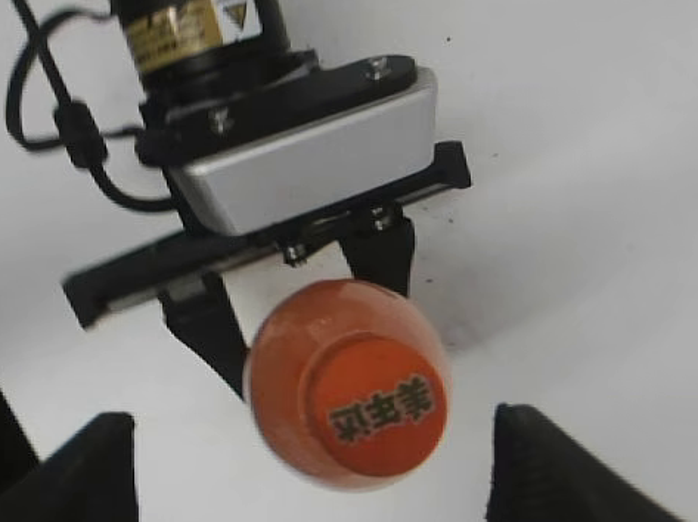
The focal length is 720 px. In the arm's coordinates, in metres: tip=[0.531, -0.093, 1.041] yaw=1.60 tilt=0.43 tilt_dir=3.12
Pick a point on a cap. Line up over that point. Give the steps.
Cap: at (375, 401)
Where the gripper would land: (314, 439)
Gap right in the image ≈ 0.012 m
Gap up in the image ≈ 0.008 m
Image right, in the arm's axes = (cos(yaw), sin(yaw)) = (cos(1.60), sin(1.60)) = (-0.029, 1.000)
Image up, in the arm's axes = (-sin(yaw), cos(yaw)) = (-1.000, -0.029)
Move = gap right · image right + gap up · image up = 0.012 · (-0.029, 1.000) + 0.008 · (-1.000, -0.029) = (-0.008, 0.012) m
New position = tip + move = (0.531, -0.093) + (-0.008, 0.012) = (0.523, -0.081) m
Length of the move = √((-0.008)² + 0.012²) = 0.014 m
Lined up already (within 0.02 m)? 0.014 < 0.02, so yes
